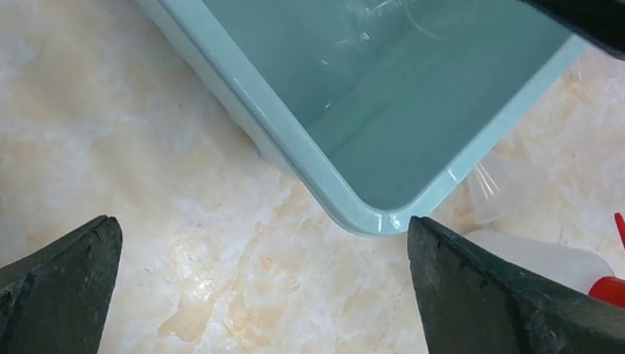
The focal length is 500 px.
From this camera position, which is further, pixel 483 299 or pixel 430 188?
pixel 430 188

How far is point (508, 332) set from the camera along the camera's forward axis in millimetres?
93

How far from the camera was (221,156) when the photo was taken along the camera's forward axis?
340mm

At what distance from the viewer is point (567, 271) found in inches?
13.23

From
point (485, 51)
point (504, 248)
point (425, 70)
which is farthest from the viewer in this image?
point (504, 248)

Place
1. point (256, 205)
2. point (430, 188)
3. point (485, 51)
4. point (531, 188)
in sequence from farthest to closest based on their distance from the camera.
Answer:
point (531, 188) > point (256, 205) > point (485, 51) > point (430, 188)

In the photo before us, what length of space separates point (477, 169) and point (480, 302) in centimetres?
33.9

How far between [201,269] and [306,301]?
0.08 m

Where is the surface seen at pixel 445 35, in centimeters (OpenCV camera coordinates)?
(9.1, -9.8, 35.6)

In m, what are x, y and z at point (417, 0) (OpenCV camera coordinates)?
(0.079, -0.135, 0.391)

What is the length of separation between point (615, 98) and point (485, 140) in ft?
1.04

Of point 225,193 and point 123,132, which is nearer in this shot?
point 123,132

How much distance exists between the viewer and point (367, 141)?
30.0 cm

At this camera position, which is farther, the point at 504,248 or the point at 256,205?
the point at 504,248

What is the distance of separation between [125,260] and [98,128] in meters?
0.09

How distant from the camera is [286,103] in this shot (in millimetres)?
353

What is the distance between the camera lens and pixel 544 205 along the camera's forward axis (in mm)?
458

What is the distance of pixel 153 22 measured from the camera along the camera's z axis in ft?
1.03

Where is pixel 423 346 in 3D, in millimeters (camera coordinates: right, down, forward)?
(87, 135, 416)

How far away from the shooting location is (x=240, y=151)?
0.34 metres

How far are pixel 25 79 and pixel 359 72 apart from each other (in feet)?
0.74

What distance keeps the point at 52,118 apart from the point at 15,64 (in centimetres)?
3.8

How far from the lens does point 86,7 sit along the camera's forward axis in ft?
0.98
